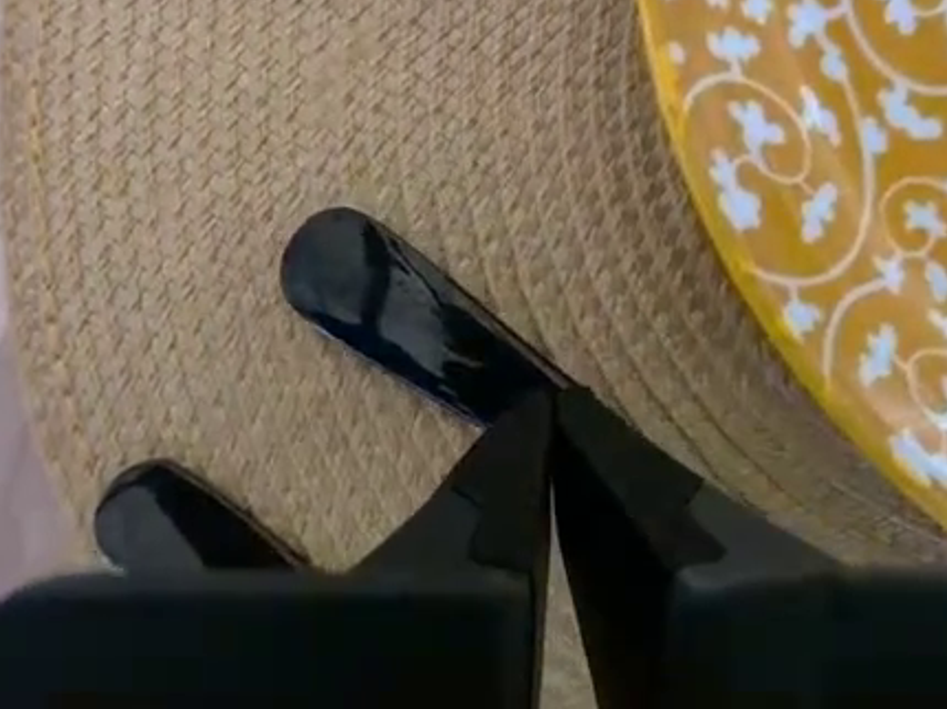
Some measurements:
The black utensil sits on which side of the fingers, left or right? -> left
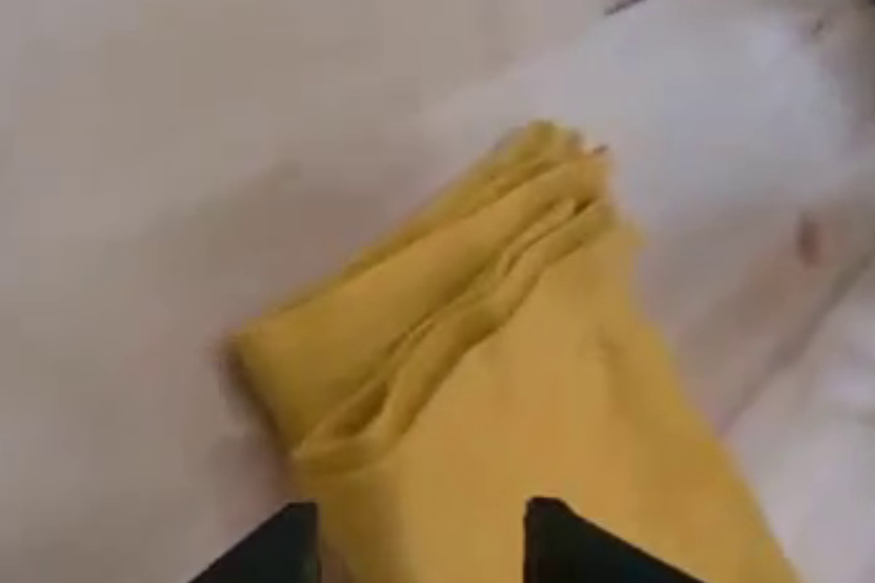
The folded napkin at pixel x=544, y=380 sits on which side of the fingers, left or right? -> right
